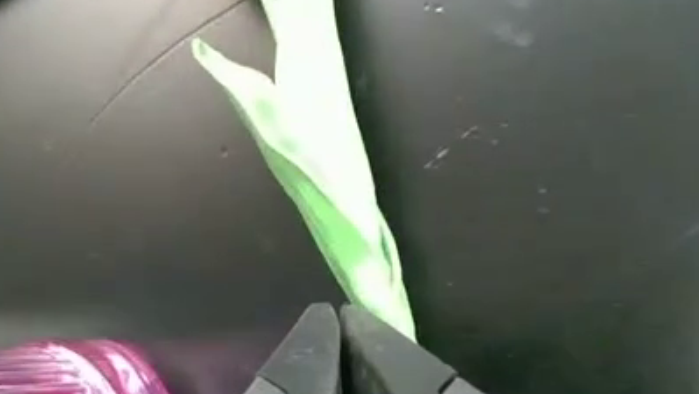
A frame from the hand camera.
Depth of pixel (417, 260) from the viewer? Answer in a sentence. The depth of pixel (417, 260) is 12.1 cm.
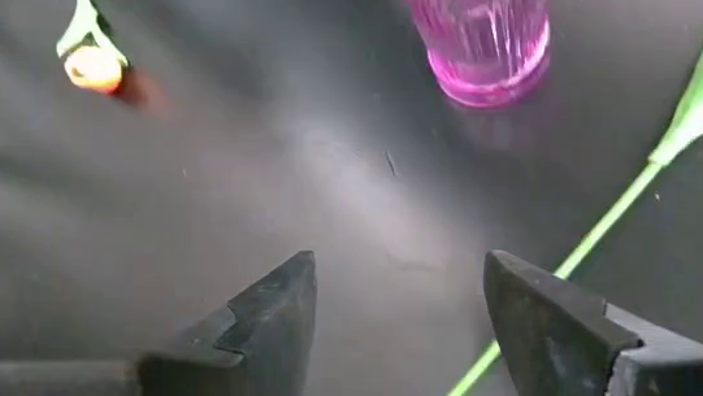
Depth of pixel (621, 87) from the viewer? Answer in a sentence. The depth of pixel (621, 87) is 20.9 cm.
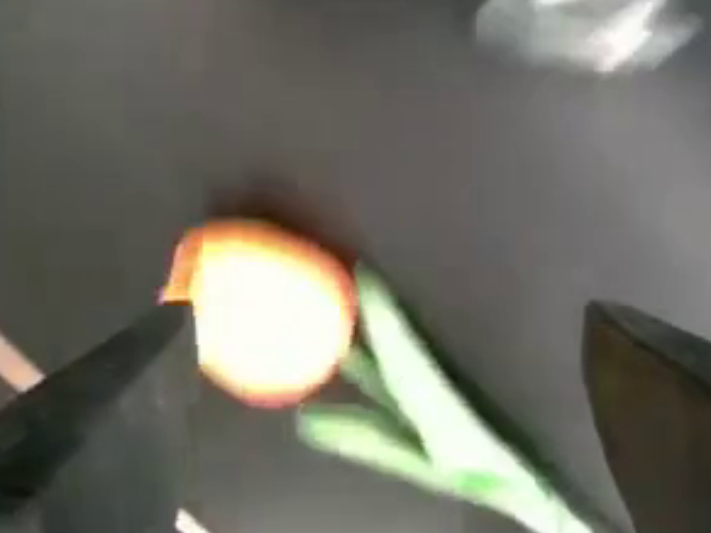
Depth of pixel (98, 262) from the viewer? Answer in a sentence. The depth of pixel (98, 262) is 21.4 cm.
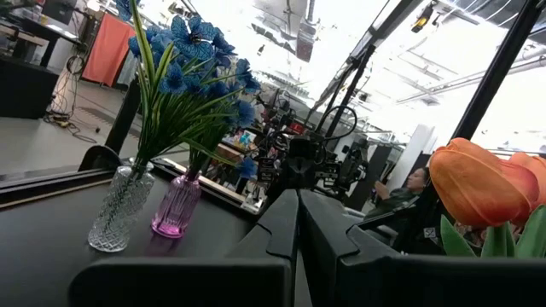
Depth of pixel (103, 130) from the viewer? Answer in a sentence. The depth of pixel (103, 130) is 380.4 cm.
